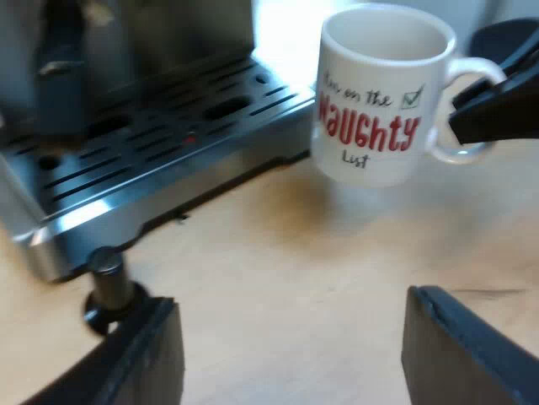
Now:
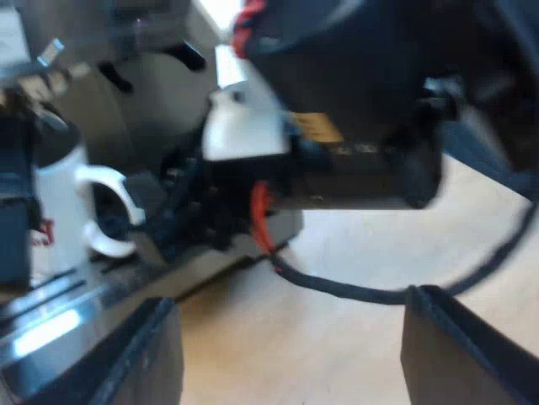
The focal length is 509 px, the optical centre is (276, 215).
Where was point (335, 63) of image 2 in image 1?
out of view
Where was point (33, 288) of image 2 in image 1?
[79, 171]
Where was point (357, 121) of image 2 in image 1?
out of view
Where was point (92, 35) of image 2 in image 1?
out of view
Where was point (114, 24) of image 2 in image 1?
out of view
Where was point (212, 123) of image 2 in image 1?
out of view
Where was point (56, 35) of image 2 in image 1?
out of view
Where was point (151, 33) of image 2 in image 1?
out of view
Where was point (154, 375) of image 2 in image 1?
on the gripper
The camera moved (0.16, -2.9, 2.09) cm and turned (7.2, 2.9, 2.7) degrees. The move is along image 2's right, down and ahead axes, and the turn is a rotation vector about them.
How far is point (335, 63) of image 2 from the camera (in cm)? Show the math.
Match in image 1: out of view, so can't triangulate
Depth by eye ≈ 16.0 cm
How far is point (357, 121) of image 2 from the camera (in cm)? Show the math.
Match in image 1: out of view, so can't triangulate
Depth by eye ≈ 17.9 cm
